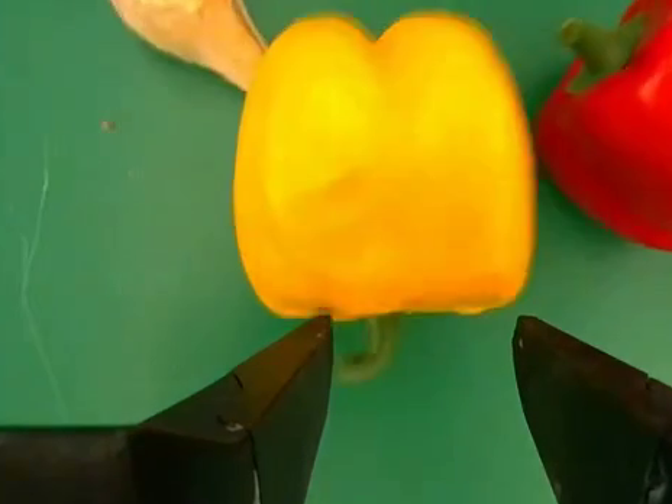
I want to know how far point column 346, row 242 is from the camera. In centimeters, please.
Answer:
10.3
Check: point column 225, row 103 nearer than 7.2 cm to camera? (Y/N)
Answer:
N
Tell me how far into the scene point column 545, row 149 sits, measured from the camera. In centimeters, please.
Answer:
16.3
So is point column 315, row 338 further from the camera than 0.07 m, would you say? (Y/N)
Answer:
Y
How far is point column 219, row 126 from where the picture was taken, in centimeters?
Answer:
16.8
